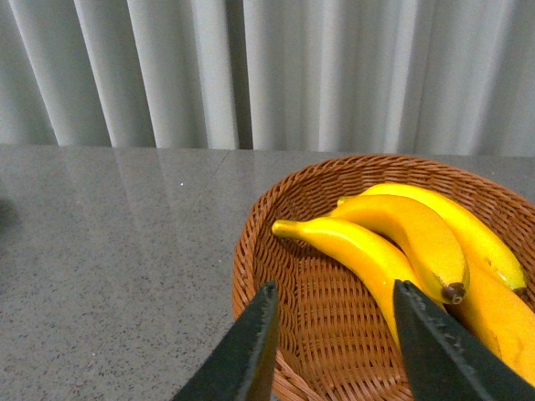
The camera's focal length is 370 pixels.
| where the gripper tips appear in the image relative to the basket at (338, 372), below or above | above |
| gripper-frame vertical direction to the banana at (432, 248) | down |
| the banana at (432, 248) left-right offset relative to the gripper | right by 88 millimetres |
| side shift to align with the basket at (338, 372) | right by 23 millimetres |
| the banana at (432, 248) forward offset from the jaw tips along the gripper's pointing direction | 128 millimetres |
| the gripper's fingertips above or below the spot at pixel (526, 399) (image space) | above |
